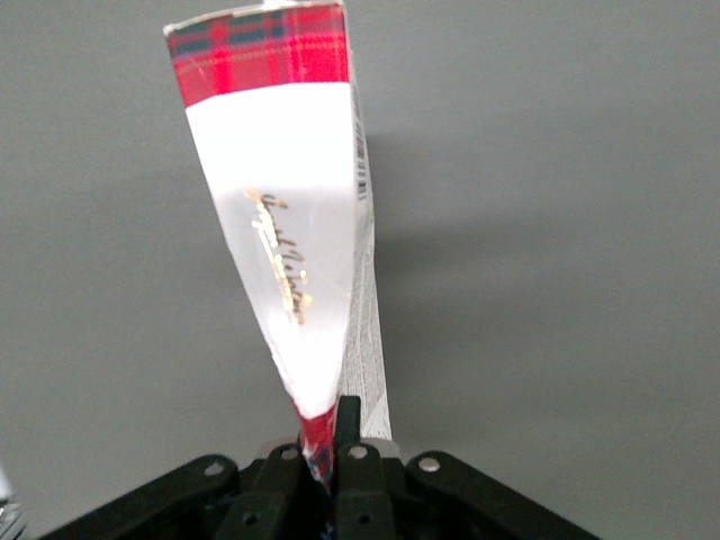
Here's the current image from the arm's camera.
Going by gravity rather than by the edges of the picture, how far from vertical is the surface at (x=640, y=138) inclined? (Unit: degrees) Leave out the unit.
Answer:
90
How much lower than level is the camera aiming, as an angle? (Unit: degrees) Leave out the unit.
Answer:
74
